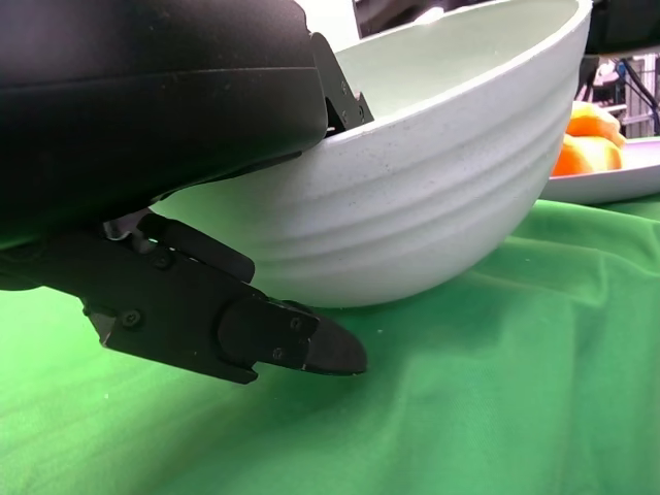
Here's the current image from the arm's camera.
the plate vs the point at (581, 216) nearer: the point at (581, 216)
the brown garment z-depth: not in this picture
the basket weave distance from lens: no basket weave visible
